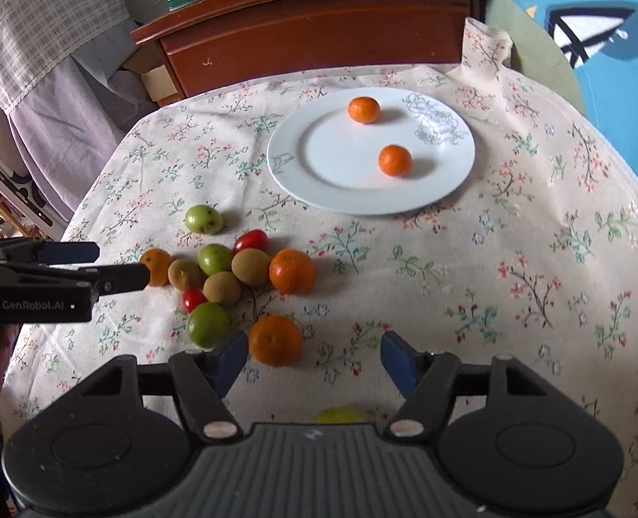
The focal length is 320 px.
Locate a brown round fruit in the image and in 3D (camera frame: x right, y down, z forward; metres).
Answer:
(253,266), at (-0.046, 0.005, 0.221)

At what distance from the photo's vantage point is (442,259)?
0.714 ft

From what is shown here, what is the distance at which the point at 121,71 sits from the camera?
1.572 feet

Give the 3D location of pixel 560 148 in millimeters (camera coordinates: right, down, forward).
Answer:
(211, -97, 205)

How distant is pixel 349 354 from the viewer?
0.637 feet

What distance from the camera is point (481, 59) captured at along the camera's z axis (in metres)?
0.291

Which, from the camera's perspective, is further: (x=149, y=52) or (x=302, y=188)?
(x=149, y=52)

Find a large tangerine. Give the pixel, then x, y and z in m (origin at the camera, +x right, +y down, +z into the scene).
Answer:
(292, 270), at (-0.018, 0.008, 0.210)

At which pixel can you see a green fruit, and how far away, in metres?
[208,324], 0.200 metres

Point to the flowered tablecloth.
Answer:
(508, 239)

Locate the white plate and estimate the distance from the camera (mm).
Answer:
(317, 188), 269 mm

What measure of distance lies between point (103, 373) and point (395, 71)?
0.455 meters

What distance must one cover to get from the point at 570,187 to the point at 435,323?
169 mm

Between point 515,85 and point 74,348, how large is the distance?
0.498m

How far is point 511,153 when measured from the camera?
268 mm

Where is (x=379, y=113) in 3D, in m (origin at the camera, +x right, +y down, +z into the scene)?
(0.064, -0.153, 0.305)

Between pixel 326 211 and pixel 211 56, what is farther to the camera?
pixel 211 56

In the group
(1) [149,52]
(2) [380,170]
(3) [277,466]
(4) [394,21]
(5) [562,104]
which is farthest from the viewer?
(1) [149,52]

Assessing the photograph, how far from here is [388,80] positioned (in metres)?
0.373

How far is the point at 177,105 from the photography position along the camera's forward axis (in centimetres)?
44.0

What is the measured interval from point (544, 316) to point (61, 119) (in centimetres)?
82.2

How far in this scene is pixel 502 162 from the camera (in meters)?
0.264
